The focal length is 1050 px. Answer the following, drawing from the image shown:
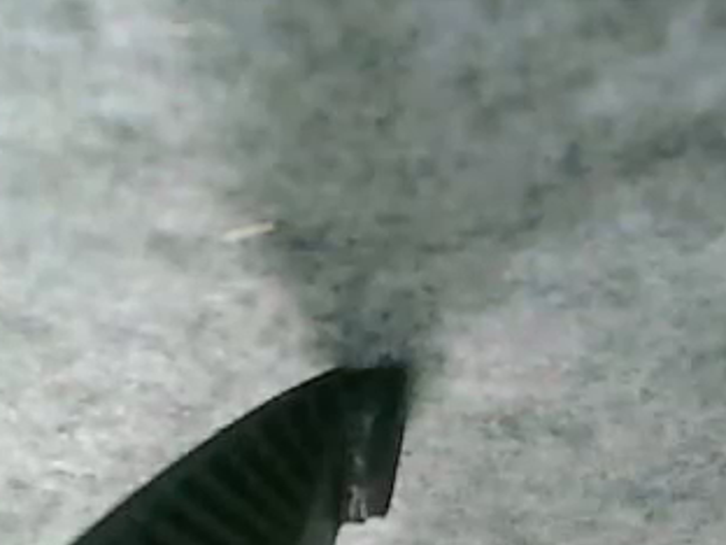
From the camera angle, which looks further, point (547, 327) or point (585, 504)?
point (585, 504)

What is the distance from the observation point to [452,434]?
0.399 ft

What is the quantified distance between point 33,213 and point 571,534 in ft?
0.267

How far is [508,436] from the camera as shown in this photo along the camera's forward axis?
121 mm

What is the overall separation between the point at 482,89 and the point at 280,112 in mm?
16

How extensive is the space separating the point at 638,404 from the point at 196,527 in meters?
0.049

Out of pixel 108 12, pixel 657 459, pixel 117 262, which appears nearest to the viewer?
pixel 108 12

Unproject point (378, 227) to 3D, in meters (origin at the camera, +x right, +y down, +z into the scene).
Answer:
(0.001, -0.004, 0.094)

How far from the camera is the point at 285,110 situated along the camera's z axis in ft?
0.276

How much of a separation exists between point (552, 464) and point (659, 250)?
0.041 m

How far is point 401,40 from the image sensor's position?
0.077m

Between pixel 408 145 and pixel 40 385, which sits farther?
pixel 40 385

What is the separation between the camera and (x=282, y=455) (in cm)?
10.3

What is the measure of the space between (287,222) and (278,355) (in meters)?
0.021

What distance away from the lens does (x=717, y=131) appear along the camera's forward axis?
0.267 ft

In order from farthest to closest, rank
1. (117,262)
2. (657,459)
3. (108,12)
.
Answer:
(657,459) → (117,262) → (108,12)

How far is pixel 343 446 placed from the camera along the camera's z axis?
0.108m

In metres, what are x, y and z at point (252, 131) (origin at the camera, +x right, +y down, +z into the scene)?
(-0.009, -0.012, 0.086)

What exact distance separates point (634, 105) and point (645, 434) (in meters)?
0.052

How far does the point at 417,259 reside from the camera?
9.7 cm

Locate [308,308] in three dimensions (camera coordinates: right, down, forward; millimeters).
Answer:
(-5, 4, 105)

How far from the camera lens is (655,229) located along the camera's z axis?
0.091 m
